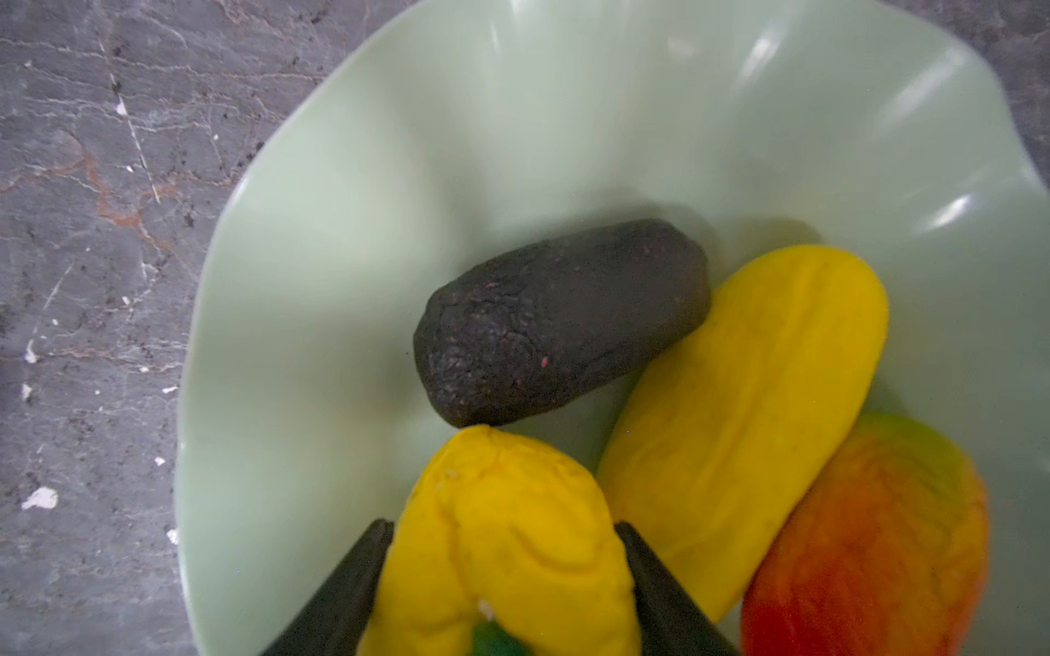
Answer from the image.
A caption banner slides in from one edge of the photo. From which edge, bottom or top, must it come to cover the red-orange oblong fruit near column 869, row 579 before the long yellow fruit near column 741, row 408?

bottom

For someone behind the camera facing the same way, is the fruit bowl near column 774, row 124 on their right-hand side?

yes

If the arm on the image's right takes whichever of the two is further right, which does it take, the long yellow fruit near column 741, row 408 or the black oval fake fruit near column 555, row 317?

the long yellow fruit

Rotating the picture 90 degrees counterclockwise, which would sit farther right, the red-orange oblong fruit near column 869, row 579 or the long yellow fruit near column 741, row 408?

the red-orange oblong fruit

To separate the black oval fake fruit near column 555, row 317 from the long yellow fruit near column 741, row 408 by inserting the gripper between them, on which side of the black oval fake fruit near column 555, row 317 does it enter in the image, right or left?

right

